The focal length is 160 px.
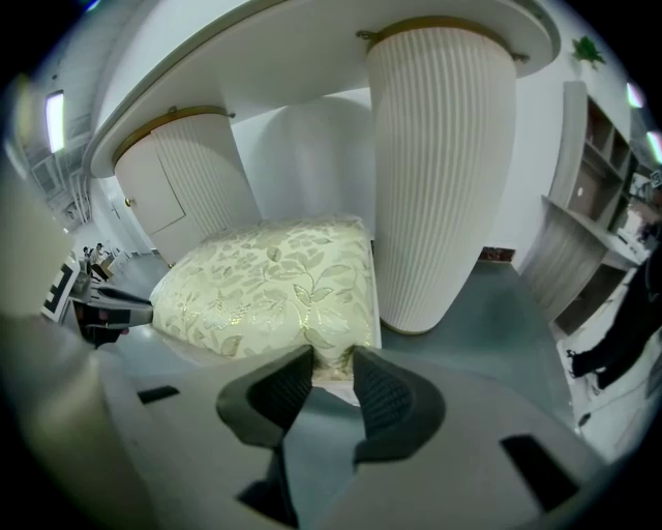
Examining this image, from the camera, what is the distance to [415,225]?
24.8 cm

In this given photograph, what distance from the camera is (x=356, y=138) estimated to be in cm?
48.2

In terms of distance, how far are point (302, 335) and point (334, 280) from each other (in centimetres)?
5.1

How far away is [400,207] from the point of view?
252mm

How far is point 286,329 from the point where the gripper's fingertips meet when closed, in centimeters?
3.0

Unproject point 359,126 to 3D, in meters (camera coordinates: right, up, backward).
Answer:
(0.095, 0.515, -0.451)

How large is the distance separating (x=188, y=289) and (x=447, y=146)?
14.40 inches

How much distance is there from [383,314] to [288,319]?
421 millimetres

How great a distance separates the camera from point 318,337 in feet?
0.347

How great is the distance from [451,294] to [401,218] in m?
0.240

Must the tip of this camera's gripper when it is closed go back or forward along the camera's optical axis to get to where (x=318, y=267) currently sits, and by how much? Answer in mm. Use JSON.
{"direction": "forward", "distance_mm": 29}

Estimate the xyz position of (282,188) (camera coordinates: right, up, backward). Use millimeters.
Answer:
(-240, 374, -676)

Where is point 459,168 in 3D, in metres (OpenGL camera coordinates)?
(0.174, 0.137, -0.158)

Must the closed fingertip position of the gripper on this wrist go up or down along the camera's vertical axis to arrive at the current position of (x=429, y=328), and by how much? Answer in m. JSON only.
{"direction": "down", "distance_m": 0.148}

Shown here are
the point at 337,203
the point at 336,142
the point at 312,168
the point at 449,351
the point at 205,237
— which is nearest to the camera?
the point at 205,237

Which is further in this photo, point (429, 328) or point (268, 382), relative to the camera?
point (429, 328)

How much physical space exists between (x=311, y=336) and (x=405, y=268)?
27.2cm

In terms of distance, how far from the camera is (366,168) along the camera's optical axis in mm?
549

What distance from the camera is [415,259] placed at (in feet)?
0.941

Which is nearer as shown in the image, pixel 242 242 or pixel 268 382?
pixel 268 382

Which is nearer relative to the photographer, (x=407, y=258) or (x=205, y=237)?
(x=407, y=258)

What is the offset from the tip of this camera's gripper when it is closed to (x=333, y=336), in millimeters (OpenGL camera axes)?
(7, 3, 1)

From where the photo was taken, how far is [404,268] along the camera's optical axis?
0.315 m

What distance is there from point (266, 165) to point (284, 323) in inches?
30.13

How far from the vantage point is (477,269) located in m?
0.601

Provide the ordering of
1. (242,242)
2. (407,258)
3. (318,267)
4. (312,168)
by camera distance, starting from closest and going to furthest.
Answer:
(318,267), (242,242), (407,258), (312,168)

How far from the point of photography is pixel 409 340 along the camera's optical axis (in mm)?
452
